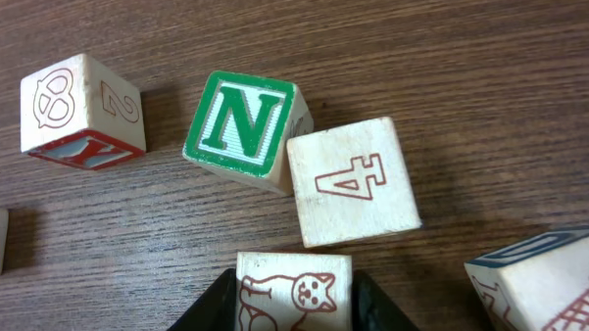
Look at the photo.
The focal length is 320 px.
Q: How far is the spot at column 481, row 258 from where the picture was taken?
A: 0.094 m from the camera.
Q: Estimate the distance from the camera to the spot at column 529, row 246.
A: It's about 0.084 m away.
Q: How far is the spot at column 529, row 246 located from the spot at column 117, row 19?
A: Best guess: 0.200 m.
Q: Of the spot at column 56, row 23 and the spot at column 225, row 193, is the latter farther from the camera?
A: No.
Q: Is the spot at column 122, row 206 nearer to the point the photo was taken from than the spot at column 117, row 19?
A: Yes.
Q: Depth of the spot at column 128, row 114 from the viewer?
A: It's roughly 0.132 m from the lens.
Q: How far are the spot at column 128, row 114 and the spot at column 225, row 193 from each other?
A: Close to 0.053 m.
